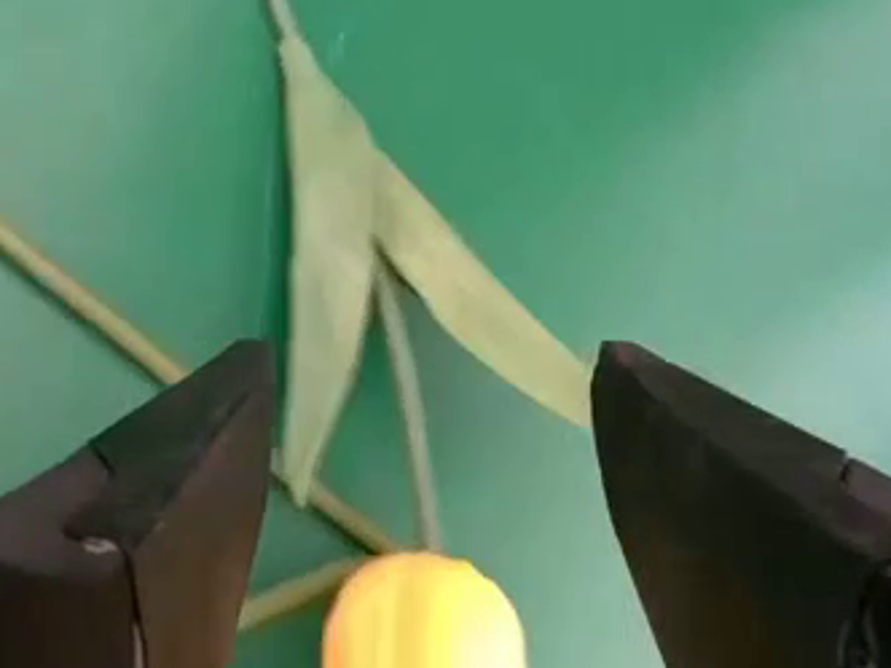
How far apart are the fingertips and the artificial tulip located at x=409, y=637?
=> roughly 48 mm
